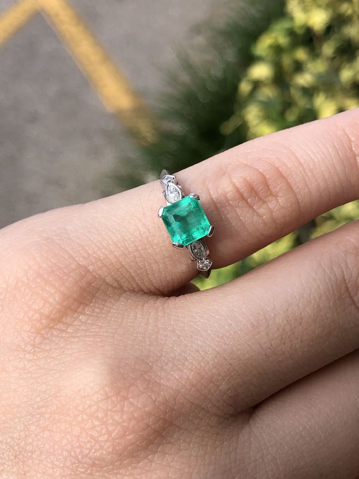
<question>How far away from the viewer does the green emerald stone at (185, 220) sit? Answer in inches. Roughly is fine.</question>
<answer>4 inches</answer>
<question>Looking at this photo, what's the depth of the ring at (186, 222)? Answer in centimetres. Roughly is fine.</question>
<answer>11 centimetres</answer>
